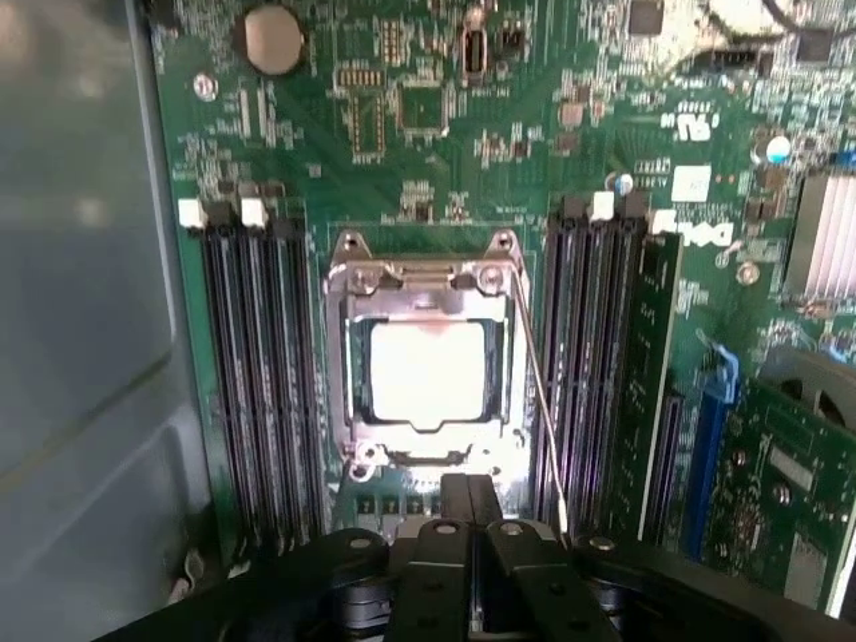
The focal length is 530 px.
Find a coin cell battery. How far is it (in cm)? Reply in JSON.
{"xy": [272, 36], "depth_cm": 16.8}
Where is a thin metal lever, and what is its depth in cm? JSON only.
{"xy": [543, 403], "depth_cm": 20.4}
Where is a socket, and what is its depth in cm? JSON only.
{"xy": [351, 288], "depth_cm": 19.1}
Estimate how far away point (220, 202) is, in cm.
17.0
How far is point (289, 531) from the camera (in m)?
0.225
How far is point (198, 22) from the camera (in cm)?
17.1
